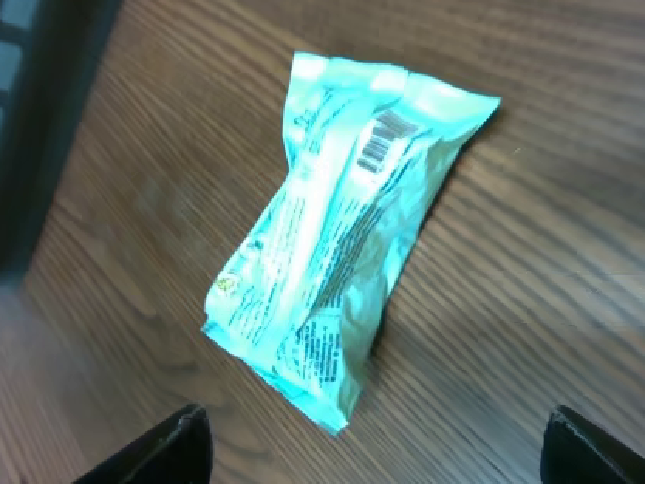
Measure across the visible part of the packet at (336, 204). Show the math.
Physical span ≈ 12.2 cm
Edge pixels: (258, 372), (401, 68)
Span in pixels = sqrt((401 - 258)^2 + (372 - 68)^2) = 336 px
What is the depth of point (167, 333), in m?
0.269
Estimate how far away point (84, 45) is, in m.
0.301
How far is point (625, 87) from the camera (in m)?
0.150
